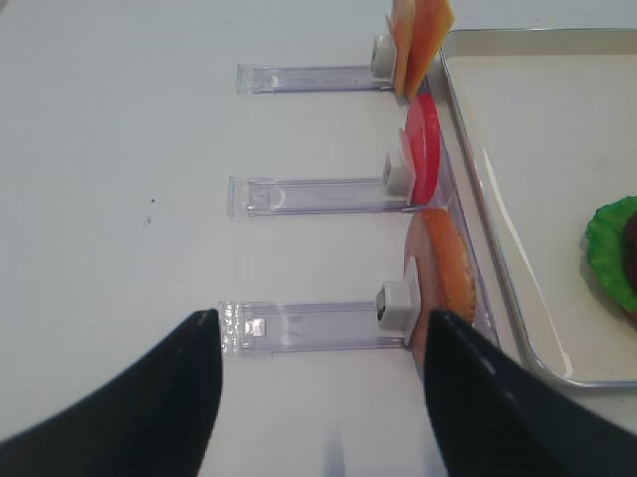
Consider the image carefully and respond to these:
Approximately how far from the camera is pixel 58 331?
0.332 metres

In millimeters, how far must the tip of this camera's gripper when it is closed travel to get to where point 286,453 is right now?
203

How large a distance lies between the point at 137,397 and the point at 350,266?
29.0cm

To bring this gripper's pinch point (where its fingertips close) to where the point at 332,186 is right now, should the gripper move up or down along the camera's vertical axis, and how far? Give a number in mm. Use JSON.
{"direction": "up", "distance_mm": 53}

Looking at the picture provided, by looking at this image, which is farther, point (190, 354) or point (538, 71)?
point (538, 71)

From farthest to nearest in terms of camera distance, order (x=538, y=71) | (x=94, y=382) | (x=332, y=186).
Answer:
(x=538, y=71), (x=332, y=186), (x=94, y=382)

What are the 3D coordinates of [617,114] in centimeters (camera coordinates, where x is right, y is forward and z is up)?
(28.0, 46.2, 9.6)

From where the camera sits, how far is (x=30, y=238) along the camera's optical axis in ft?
1.231

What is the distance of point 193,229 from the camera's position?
0.381m

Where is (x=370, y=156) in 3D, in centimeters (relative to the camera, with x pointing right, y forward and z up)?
(4.5, 43.0, 5.3)

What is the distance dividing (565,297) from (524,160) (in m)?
0.132

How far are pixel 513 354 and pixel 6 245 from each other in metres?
0.375

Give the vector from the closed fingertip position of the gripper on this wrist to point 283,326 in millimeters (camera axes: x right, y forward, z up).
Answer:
(-26, 214, -48)

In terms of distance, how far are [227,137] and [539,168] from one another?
0.276 metres

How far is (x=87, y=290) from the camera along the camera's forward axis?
35.0 cm

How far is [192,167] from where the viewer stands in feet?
1.376

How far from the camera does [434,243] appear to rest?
26.6 centimetres

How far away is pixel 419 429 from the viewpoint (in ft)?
0.975

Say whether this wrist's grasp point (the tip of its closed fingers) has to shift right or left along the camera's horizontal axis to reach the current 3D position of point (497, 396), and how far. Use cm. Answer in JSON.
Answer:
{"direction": "right", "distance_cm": 2.8}

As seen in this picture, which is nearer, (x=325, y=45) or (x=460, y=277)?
(x=460, y=277)

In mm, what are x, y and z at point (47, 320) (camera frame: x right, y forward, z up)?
(-186, 336, -71)

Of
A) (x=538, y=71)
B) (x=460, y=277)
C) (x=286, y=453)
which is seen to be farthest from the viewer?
(x=538, y=71)

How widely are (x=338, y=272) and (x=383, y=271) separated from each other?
3.3 centimetres

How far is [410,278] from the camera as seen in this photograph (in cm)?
30.3

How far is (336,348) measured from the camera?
0.326 m

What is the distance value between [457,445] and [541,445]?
36 millimetres
